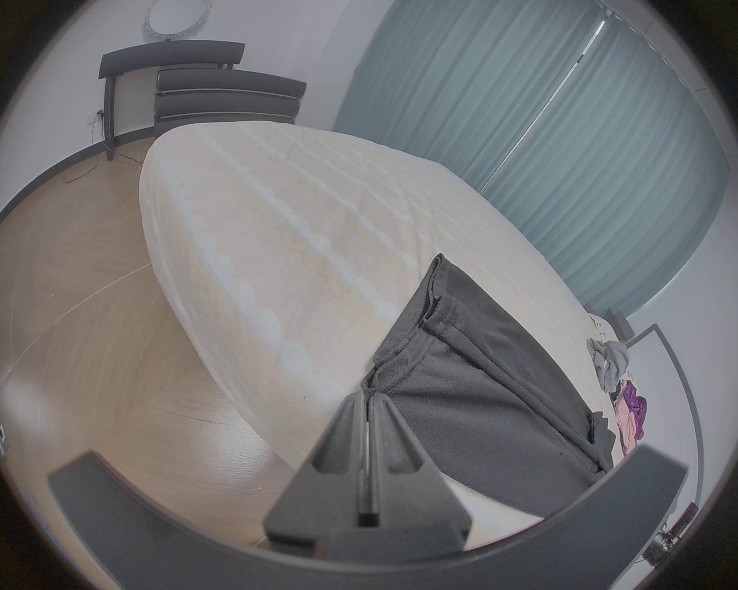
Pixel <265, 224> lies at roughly 155mm from the camera.
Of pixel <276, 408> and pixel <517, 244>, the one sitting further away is pixel <517, 244>.
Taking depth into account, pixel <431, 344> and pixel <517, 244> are 738mm apart.
